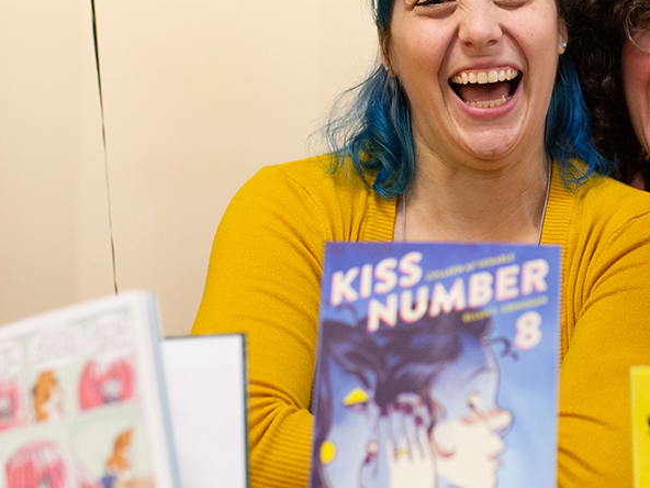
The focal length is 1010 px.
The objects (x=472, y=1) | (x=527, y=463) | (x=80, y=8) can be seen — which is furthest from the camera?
(x=80, y=8)

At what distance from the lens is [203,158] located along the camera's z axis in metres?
2.39

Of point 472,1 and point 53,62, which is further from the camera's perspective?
point 53,62

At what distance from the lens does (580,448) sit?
1038 mm

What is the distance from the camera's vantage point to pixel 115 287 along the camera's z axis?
2.37 metres

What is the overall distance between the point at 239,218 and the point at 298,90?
3.53 feet

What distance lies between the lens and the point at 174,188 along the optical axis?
94.5 inches

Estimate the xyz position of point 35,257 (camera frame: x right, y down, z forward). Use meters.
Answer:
(-0.65, 0.03, 2.43)

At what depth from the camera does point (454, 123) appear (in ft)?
4.38

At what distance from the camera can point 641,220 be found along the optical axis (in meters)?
1.28

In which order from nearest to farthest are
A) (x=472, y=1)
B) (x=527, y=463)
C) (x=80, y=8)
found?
(x=527, y=463), (x=472, y=1), (x=80, y=8)

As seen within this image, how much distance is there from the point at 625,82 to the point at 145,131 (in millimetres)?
1241

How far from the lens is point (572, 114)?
1.48 metres

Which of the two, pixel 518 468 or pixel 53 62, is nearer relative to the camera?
pixel 518 468

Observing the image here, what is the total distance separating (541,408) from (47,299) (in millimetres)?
1846

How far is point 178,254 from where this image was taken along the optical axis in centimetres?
242

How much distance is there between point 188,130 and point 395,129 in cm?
100

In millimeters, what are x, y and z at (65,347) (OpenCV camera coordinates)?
(-192, 78, 798)

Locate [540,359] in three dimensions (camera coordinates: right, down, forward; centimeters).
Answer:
(17, 9, 78)

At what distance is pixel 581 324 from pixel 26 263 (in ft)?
5.23

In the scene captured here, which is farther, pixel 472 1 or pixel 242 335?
pixel 472 1

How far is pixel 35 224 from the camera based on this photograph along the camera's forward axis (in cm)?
243

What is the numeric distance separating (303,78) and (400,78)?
0.95 metres
